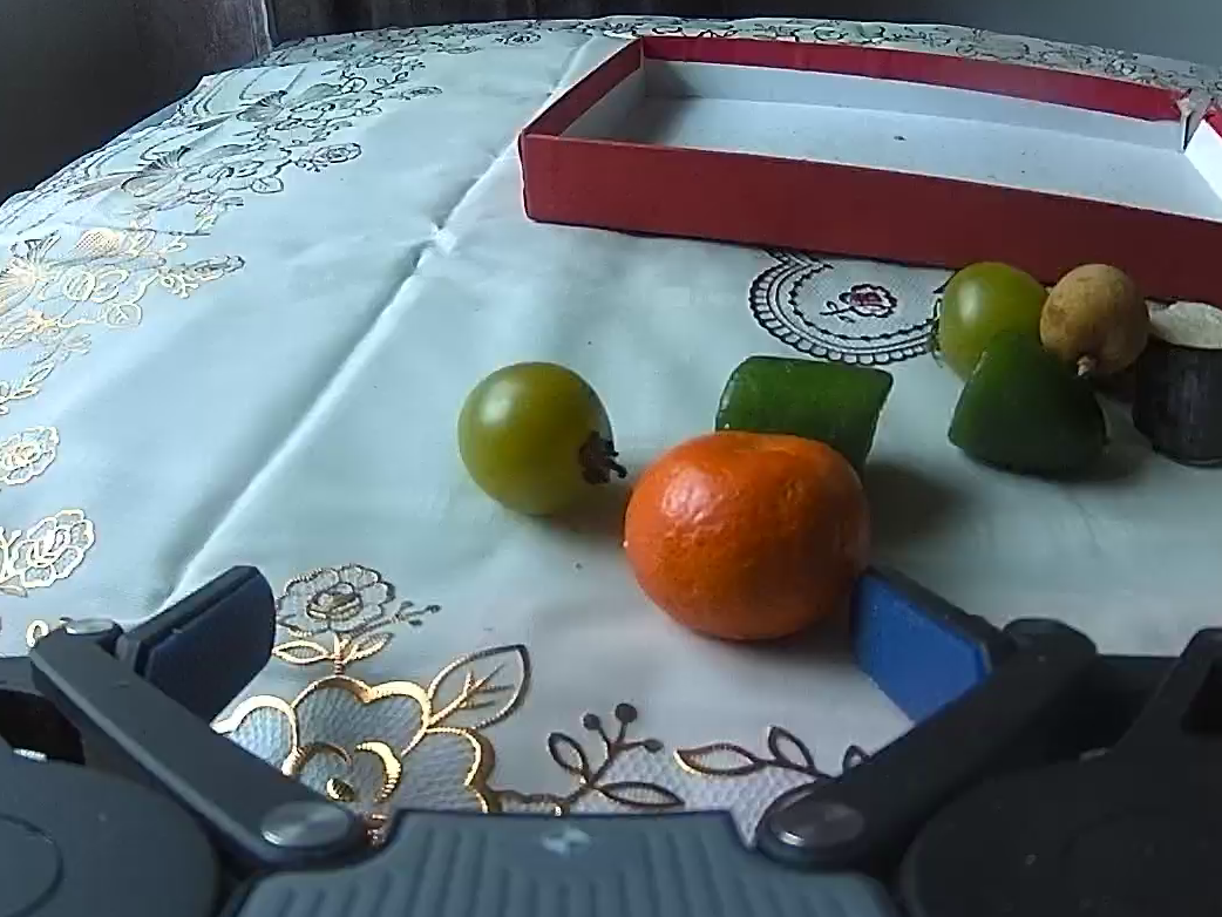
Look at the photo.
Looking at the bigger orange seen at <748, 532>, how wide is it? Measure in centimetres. 4.4 cm
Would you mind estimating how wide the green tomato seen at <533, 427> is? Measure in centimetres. 3.2 cm
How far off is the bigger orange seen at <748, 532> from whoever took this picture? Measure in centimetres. 14.0 cm
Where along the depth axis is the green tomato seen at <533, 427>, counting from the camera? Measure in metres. 0.180 m
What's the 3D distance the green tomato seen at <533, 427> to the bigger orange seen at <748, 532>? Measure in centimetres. 5.7 cm
